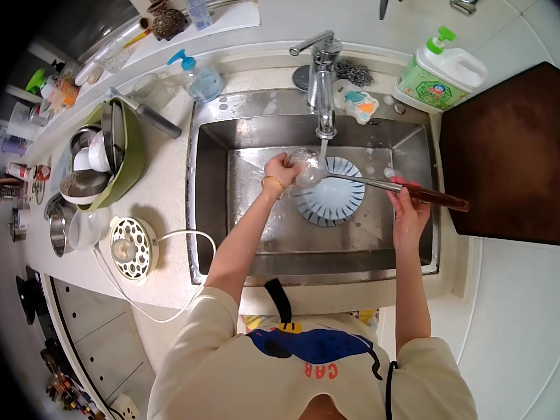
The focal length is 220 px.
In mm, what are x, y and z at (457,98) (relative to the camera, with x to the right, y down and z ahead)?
(381, -265, 314)

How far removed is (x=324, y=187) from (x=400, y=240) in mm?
308

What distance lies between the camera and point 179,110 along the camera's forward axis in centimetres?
48.7

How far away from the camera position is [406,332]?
0.312m

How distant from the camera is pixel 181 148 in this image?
1.573 ft

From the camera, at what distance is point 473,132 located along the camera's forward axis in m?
0.290

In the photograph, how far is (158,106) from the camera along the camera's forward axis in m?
0.489

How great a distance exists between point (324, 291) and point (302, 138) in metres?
0.483

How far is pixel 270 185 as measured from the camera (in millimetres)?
436

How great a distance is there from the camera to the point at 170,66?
1.480ft

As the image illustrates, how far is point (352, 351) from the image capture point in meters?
0.235

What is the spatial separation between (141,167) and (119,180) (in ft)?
0.304

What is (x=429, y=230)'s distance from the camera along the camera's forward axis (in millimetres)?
435

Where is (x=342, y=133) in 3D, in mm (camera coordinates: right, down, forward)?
(238, -307, 796)

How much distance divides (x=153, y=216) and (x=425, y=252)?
2.230ft

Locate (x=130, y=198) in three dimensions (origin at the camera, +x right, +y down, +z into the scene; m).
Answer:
(-0.413, -0.040, 0.490)
